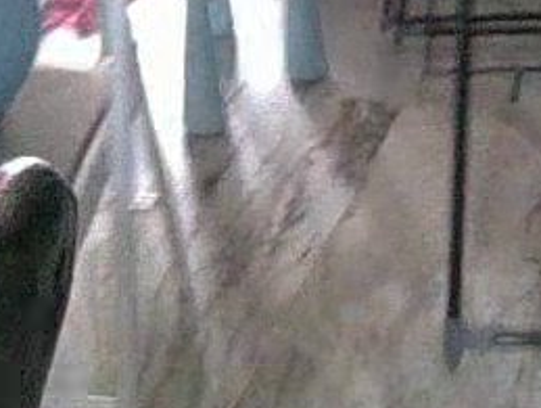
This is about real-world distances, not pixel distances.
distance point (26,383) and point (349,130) roughly 1322 millimeters
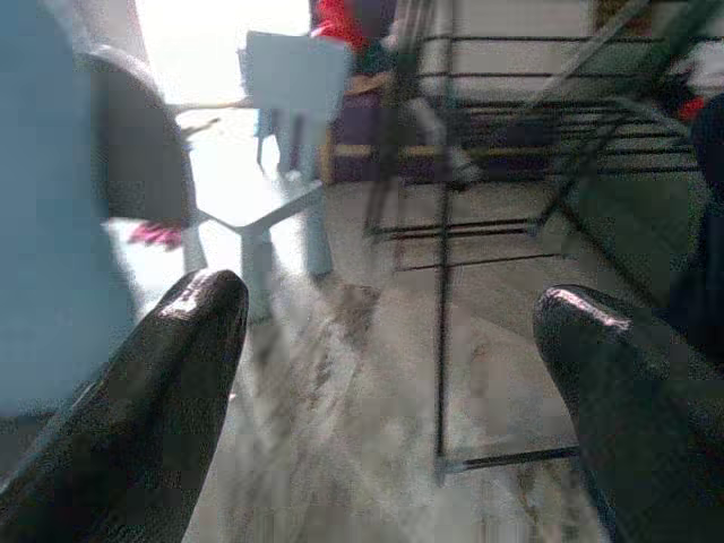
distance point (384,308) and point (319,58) roughly 606 millimeters
